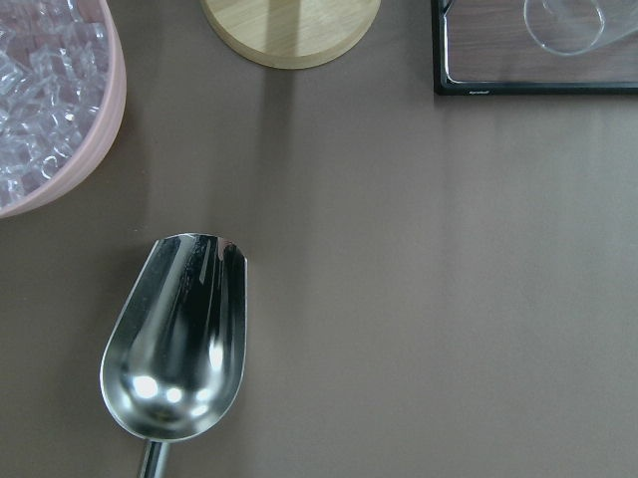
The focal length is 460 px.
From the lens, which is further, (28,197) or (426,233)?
(426,233)

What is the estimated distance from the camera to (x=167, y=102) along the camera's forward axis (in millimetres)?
368

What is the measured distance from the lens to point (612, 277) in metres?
0.373

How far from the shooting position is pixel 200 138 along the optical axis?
36.7cm

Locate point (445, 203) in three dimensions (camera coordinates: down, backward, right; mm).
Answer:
(-27, -372, 101)

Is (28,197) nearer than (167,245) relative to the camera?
Yes

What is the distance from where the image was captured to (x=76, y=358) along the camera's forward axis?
0.354 m

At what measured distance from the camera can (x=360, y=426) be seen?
0.359 m

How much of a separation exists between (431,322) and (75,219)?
0.955ft

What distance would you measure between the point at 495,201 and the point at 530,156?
0.047 meters

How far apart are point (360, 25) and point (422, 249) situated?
186 mm

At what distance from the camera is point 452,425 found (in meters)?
0.362

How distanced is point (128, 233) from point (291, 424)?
196mm

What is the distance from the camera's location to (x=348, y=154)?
14.61 inches

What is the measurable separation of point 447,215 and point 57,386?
33.2 centimetres

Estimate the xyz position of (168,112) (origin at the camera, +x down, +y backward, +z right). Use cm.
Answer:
(-10.0, -36.7, -12.1)

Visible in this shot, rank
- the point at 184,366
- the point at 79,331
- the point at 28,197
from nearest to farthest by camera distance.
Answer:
the point at 28,197 < the point at 184,366 < the point at 79,331

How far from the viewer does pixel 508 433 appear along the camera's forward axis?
1.191ft

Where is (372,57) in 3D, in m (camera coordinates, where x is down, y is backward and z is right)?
(-0.147, -0.376, 0.042)

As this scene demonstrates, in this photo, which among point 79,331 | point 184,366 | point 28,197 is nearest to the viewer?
point 28,197

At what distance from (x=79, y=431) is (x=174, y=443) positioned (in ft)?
0.241

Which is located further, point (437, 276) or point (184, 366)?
point (437, 276)

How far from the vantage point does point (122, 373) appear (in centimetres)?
32.4
